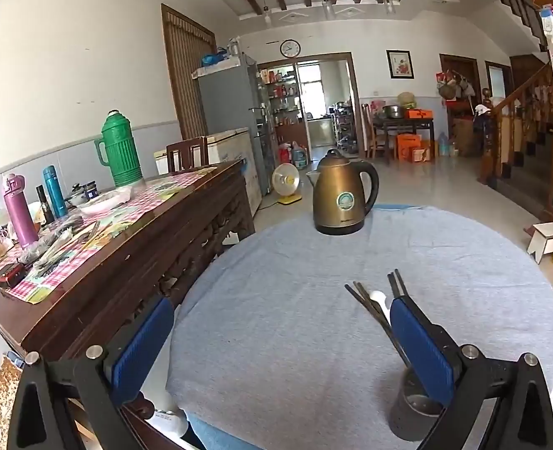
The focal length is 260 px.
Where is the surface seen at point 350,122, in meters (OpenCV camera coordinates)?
(1.421, -1.993, 4.525)

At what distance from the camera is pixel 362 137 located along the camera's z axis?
14.274ft

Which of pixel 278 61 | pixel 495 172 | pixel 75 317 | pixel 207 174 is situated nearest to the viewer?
pixel 75 317

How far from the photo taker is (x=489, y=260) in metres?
0.45

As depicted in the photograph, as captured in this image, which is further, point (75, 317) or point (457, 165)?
point (457, 165)

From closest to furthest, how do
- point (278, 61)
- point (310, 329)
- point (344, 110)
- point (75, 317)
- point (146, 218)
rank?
point (75, 317) → point (310, 329) → point (146, 218) → point (278, 61) → point (344, 110)

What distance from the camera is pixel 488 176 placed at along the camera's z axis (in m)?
2.35

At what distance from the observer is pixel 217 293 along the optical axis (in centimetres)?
55.4

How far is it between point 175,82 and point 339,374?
9.271ft

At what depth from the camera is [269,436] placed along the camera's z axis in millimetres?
244

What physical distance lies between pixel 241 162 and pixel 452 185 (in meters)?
2.74

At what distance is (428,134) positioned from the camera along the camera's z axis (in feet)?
12.15

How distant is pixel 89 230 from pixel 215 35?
4271mm

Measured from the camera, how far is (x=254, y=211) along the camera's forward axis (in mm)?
2671

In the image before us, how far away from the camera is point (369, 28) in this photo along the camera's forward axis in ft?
11.13

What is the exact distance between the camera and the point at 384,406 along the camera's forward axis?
25.2 cm

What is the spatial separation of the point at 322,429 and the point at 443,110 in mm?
5338

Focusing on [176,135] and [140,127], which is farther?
[176,135]

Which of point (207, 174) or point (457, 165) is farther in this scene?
point (457, 165)

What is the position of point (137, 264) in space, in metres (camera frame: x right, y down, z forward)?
(-0.261, 0.074, 0.426)

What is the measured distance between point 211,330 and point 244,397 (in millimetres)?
170

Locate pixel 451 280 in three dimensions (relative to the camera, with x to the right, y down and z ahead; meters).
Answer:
(0.365, 0.117, 0.435)

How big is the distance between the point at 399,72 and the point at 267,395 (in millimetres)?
5098
